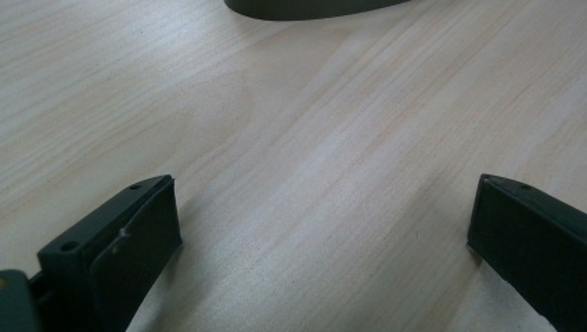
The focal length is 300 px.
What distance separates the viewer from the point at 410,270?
11.4 centimetres

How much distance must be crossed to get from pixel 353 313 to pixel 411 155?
0.236 ft

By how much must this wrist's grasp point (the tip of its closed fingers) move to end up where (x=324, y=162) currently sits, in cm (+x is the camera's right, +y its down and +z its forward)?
(0.4, -0.9, 2.0)

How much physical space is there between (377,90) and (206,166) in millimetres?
92

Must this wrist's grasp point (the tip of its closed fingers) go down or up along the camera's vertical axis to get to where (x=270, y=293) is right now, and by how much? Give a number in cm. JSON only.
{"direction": "down", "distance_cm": 3.9}

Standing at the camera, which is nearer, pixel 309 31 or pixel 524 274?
pixel 524 274

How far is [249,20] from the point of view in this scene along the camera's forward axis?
176 mm

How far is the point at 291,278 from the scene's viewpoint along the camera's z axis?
0.368 feet

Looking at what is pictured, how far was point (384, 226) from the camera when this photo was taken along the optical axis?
121mm

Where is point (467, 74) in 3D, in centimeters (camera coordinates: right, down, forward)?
(9.2, -4.9, 15.8)

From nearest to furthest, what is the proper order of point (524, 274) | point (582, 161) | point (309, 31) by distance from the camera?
point (524, 274) < point (582, 161) < point (309, 31)

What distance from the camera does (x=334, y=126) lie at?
142 millimetres

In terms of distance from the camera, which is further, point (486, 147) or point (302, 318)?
point (486, 147)

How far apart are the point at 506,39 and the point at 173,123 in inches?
7.37

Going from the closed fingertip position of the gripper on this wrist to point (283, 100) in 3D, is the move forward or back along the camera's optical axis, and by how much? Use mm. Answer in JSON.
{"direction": "forward", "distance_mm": 36}

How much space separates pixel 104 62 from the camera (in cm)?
16.1

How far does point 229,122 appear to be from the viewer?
0.144m

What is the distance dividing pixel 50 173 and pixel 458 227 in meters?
0.176

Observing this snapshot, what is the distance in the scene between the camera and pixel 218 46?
16.6cm

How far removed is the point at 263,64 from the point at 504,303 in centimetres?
14.7

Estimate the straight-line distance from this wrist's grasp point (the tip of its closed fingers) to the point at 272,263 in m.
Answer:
0.035

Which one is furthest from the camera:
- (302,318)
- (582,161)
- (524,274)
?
(582,161)

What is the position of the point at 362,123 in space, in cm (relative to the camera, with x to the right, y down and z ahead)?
(3.2, -2.0, 14.3)

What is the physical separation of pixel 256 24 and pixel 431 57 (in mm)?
100

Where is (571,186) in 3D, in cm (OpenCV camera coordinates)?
(12.1, 0.9, 13.0)

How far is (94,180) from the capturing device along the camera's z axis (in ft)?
0.428
